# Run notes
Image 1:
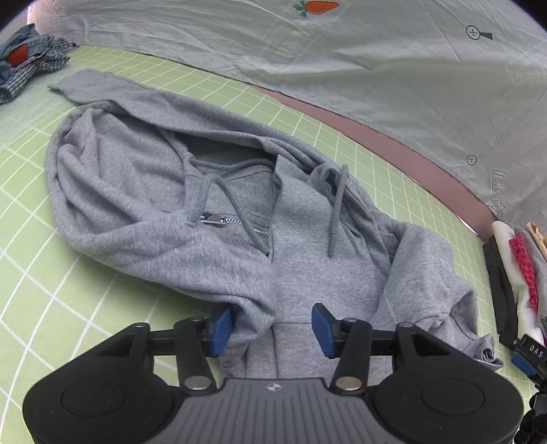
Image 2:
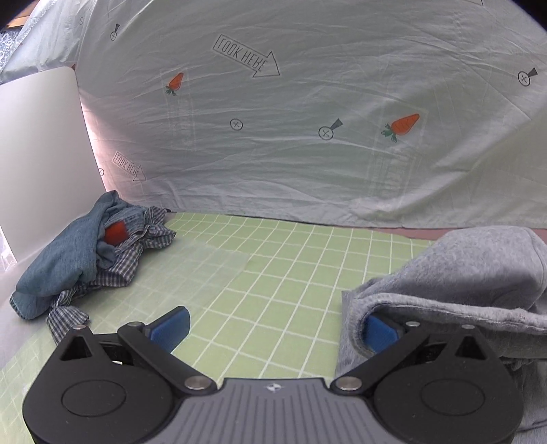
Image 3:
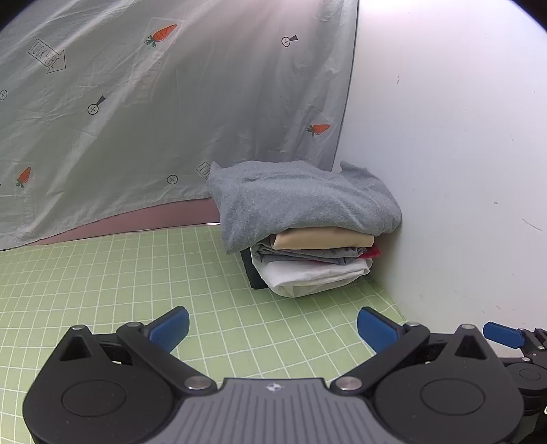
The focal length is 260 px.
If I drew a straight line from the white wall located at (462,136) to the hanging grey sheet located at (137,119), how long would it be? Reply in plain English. The white wall located at (462,136) and the hanging grey sheet located at (137,119) are 668 millimetres apart.
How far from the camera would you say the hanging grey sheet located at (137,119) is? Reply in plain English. Seen from the camera, the hanging grey sheet located at (137,119) lies at a depth of 489 millimetres.
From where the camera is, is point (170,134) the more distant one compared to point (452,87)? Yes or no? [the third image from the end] no
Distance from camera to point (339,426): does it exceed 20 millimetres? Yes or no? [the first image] yes
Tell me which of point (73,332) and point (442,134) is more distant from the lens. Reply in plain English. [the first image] Of point (73,332) and point (442,134), the one with the larger depth is point (442,134).
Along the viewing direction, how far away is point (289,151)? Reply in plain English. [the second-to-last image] Point (289,151) is at a depth of 484 millimetres.
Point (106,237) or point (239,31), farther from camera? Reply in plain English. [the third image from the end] Between point (106,237) and point (239,31), the more distant from the lens is point (239,31).
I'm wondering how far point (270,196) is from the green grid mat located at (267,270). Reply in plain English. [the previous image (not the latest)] Straight-line distance, the green grid mat located at (267,270) to point (270,196): 210 millimetres.
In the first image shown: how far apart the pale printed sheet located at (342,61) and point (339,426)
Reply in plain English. The straight-line distance between the pale printed sheet located at (342,61) and point (339,426) is 494 millimetres.
